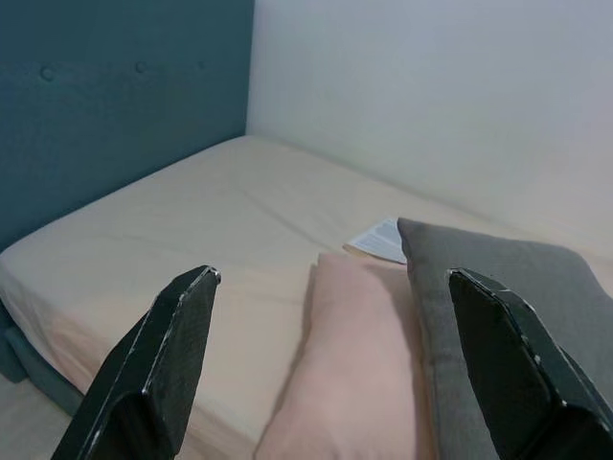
The surface at [198, 429] appears at a camera distance of 53 cm.
The surface at [541, 351] appears at a camera distance of 7 cm.
The surface at [391, 325] appears at a camera distance of 51 cm.
The surface at [284, 415] appears at a camera distance of 45 cm.
The surface at [513, 370] appears at a camera distance of 8 cm.
